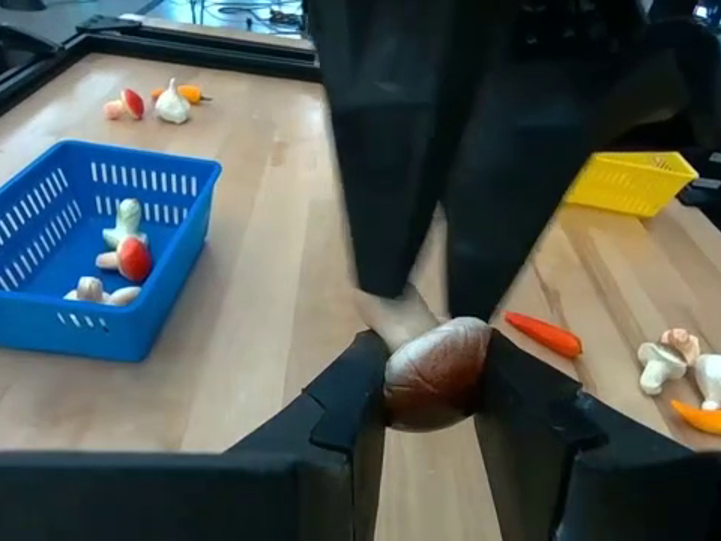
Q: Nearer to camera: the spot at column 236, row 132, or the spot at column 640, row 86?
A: the spot at column 640, row 86
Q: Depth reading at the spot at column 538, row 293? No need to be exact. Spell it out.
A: thirty-seven centimetres
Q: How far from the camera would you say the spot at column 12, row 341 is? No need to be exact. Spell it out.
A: twenty-seven centimetres
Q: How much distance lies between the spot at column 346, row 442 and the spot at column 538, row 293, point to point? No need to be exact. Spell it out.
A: thirty-four centimetres
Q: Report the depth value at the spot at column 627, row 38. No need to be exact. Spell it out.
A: eleven centimetres
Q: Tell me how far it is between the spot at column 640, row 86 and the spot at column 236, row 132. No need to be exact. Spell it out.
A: forty-five centimetres
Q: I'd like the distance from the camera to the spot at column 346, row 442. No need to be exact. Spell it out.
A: six centimetres
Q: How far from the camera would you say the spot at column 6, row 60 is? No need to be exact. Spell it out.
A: fifty-six centimetres
